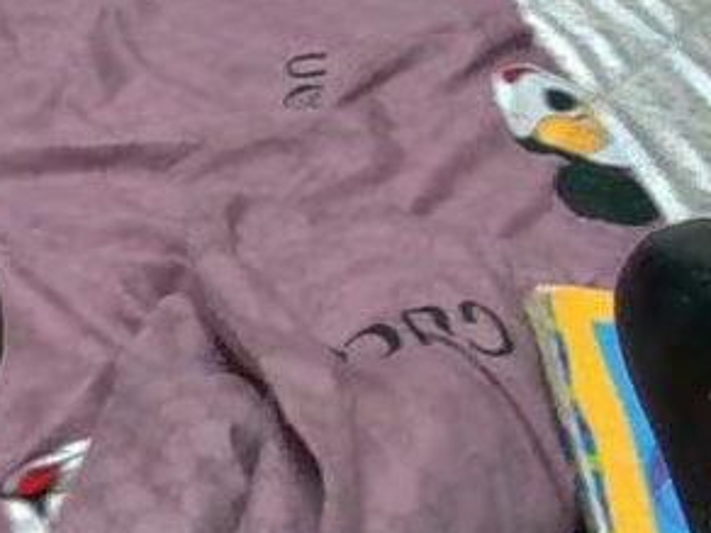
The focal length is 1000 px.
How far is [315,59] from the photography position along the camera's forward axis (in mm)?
571

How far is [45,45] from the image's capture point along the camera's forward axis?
0.576 metres

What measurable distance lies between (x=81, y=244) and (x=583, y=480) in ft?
0.753

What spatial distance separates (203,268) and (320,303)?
0.158ft

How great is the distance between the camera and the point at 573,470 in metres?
0.345

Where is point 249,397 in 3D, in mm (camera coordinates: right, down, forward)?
(-34, 41, 309)

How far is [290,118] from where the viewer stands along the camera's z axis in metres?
0.510

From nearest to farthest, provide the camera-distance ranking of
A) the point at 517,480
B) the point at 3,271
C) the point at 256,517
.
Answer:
the point at 256,517, the point at 517,480, the point at 3,271

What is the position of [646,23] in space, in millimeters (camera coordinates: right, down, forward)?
(197, -167, 695)

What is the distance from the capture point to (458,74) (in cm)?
56.8

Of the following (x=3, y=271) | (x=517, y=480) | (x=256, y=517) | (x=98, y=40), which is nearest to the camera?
(x=256, y=517)

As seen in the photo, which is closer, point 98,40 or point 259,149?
point 259,149

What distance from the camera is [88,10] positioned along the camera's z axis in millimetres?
610

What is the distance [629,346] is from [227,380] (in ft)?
0.739

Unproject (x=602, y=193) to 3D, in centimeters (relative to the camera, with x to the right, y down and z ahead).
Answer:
(12.0, -3.6, 50.2)

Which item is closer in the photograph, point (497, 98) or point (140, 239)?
point (140, 239)

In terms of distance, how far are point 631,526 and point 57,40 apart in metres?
0.429

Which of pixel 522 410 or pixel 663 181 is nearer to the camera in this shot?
pixel 522 410

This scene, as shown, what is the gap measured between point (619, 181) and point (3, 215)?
302 mm

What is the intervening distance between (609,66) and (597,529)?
0.392 m

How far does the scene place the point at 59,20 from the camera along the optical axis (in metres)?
0.600

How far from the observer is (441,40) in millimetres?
593

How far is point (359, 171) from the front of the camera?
48.5 centimetres
